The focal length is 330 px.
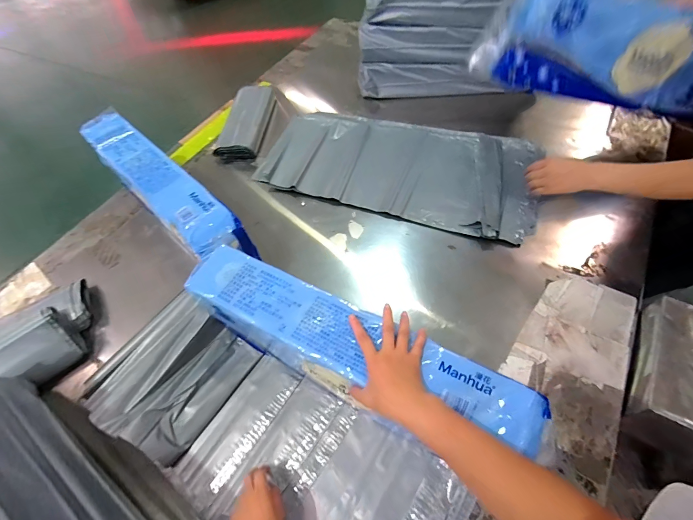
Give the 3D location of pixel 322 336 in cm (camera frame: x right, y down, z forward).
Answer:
(-3.8, 12.1, 52.5)

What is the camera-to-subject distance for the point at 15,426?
56.2 centimetres

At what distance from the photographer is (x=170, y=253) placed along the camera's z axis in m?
0.936

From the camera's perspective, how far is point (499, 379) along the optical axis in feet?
1.536

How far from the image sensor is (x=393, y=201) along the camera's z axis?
3.073 feet

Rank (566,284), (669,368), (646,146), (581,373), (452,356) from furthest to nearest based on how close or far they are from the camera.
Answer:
(646,146), (566,284), (581,373), (669,368), (452,356)

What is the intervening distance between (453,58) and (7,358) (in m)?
1.387

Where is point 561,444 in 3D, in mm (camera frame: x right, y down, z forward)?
(388, 333, 598)

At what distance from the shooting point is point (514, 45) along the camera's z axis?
76.3 centimetres

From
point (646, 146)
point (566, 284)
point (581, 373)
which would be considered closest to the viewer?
point (581, 373)

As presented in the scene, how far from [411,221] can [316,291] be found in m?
0.429

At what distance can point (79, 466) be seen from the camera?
58.0cm

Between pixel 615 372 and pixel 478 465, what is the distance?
48.5cm

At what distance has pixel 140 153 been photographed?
2.709 ft

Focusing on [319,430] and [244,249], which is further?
[244,249]

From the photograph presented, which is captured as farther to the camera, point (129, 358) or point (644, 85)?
point (644, 85)

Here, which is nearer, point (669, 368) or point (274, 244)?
point (669, 368)

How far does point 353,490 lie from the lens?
589 mm

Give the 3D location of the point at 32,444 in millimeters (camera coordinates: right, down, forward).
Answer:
(-519, 305, 549)

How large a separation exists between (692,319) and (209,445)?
37.21 inches

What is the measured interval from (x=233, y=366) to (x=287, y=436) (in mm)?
186

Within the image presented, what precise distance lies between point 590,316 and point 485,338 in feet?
0.765

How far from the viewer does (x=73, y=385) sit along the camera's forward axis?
2.342ft
